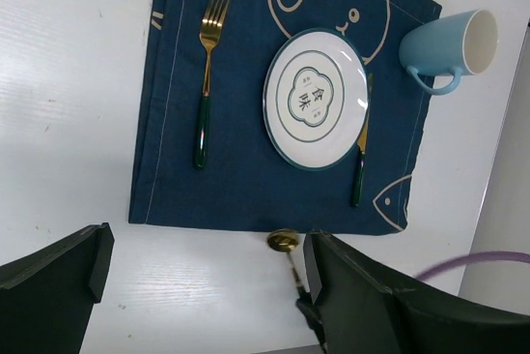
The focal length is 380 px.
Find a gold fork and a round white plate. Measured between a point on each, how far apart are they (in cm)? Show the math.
Gold fork: at (213, 18), depth: about 41.6 cm
Round white plate: at (316, 101), depth: about 50.4 cm
Gap across the image: about 15.1 cm
Depth gap = 50.4 - 41.6 = 8.8 cm
Distance = sqrt(gap across the image^2 + depth gap^2) = sqrt(15.1^2 + 8.8^2) = 17.5 cm
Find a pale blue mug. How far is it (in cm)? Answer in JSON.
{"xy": [456, 44], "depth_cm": 48.1}
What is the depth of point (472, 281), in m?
0.824
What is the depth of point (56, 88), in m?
0.359
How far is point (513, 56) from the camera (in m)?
0.714
